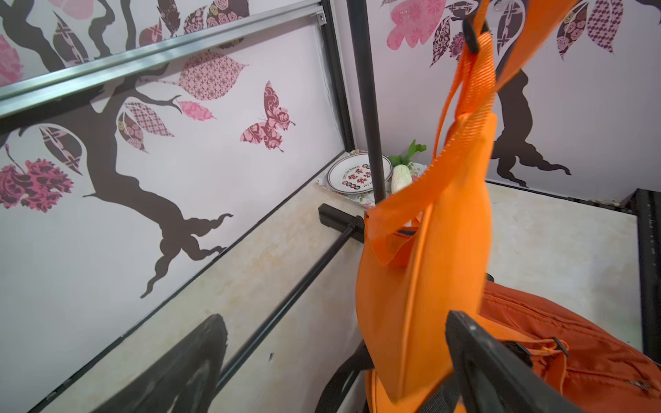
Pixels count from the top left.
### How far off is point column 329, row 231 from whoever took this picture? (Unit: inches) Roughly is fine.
23 in

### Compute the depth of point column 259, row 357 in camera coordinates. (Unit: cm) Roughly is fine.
39 cm

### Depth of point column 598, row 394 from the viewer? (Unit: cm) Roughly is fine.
25 cm

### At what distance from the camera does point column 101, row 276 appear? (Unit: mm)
466 mm

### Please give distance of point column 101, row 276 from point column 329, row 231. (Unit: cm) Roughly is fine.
48 cm

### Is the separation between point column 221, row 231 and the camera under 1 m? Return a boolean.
true

